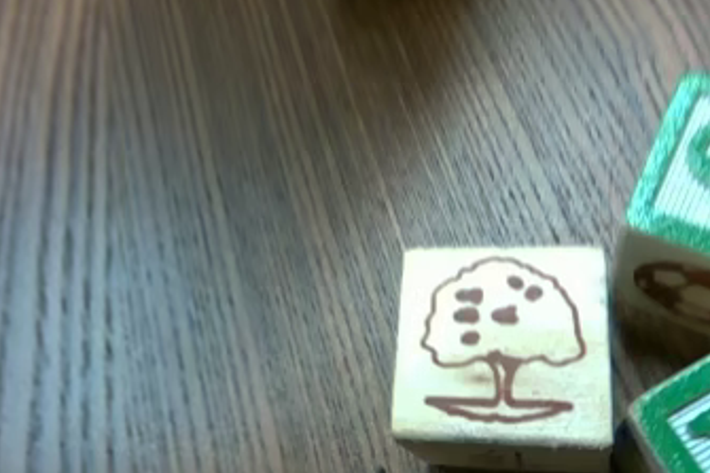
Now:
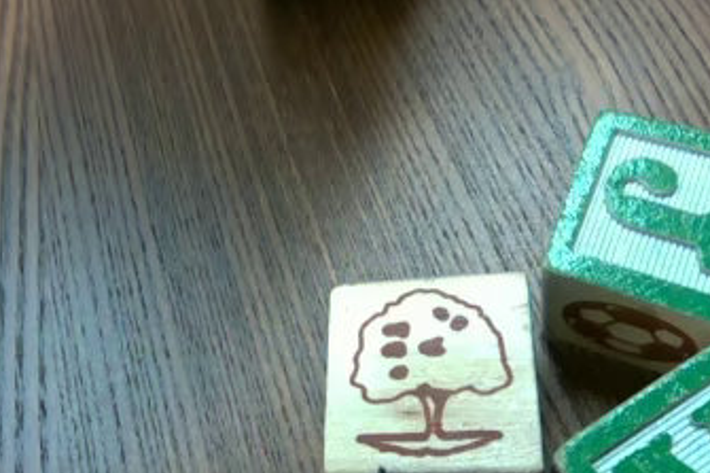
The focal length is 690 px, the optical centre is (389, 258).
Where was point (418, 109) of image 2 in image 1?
[487, 70]
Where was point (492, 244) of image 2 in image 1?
[559, 208]
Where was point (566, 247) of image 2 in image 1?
[646, 206]
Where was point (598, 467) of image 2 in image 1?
[673, 422]
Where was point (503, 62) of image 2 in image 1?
[575, 26]
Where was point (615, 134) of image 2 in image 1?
[699, 96]
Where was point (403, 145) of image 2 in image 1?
[471, 105]
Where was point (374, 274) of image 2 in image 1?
[438, 232]
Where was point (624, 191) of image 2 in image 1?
[707, 153]
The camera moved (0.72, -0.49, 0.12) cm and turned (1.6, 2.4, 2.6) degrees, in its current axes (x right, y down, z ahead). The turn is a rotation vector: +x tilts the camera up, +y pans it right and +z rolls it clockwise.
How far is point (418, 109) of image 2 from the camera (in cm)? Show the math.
In image 1: (487, 70)
Lens distortion: small
Without the rotation = (487, 70) rotated by (-1.6, -2.4, -2.6) degrees = (449, 88)
Parallax in x = 449 - 418 = 31 px
Pixels from centre = 449 - 389 = 60 px
Depth = (focal length × move right - pixels from centre × move ahead) / parallax = (690 × 0.72 - 60 × 0.12) / 31 = (496.8 - 7.2) / 31 = 489.6 / 31 = 15.8 cm
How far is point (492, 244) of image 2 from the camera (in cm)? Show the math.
In image 1: (559, 208)
Lens distortion: small
Without the rotation = (559, 208) rotated by (-1.6, -2.4, -2.6) degrees = (526, 221)
Parallax in x = 526 - 492 = 34 px
Pixels from centre = 526 - 389 = 137 px
Depth = (focal length × move right - pixels from centre × move ahead) / parallax = (690 × 0.72 - 137 × 0.12) / 34 = (496.8 - 16.44) / 34 = 480.36 / 34 = 14.1 cm
